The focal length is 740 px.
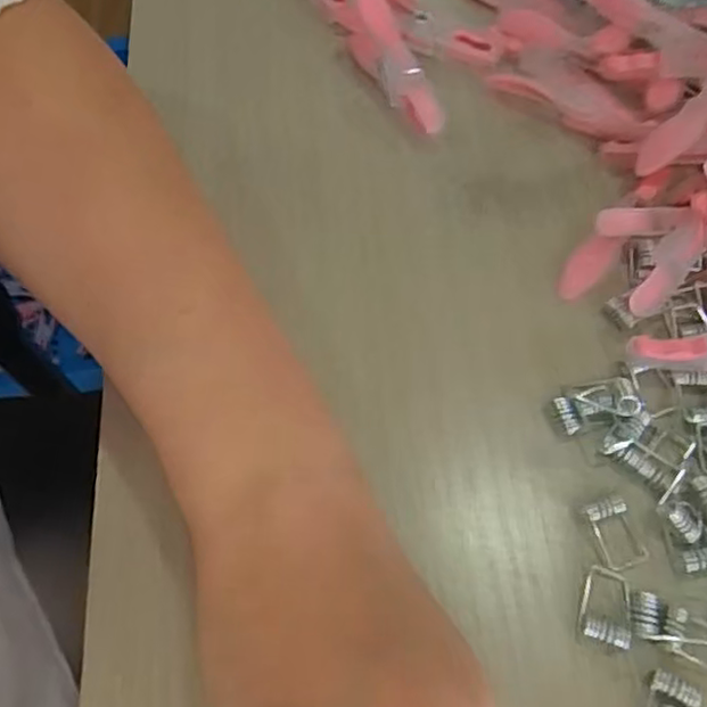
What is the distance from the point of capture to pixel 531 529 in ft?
0.819

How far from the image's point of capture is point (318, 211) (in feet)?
1.037

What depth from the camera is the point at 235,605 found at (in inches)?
7.45

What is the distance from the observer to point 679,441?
0.859ft

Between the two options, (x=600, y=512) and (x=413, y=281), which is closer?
(x=600, y=512)

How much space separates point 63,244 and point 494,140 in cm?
19.0

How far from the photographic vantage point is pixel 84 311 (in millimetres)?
238

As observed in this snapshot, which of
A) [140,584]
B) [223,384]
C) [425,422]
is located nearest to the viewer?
[223,384]

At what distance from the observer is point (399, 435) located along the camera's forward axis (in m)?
0.265

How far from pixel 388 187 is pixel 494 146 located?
51mm

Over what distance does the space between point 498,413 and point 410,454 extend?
3.6cm

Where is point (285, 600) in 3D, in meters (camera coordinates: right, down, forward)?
(-0.017, 0.061, 0.185)

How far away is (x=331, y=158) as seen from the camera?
0.326m

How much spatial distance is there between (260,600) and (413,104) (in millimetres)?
229

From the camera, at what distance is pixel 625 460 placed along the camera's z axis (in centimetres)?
25.5

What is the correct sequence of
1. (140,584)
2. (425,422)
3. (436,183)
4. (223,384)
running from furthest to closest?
(436,183) → (425,422) → (140,584) → (223,384)

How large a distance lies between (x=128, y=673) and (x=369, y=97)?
0.256 m

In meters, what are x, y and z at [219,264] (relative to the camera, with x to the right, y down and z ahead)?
(-0.043, -0.028, 0.230)

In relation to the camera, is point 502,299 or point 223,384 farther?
point 502,299

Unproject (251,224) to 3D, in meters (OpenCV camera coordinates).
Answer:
(-0.043, -0.054, 0.304)

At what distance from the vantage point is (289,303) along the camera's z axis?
295 mm

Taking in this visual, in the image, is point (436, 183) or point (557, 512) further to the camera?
point (436, 183)

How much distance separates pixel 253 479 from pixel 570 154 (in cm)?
21.0
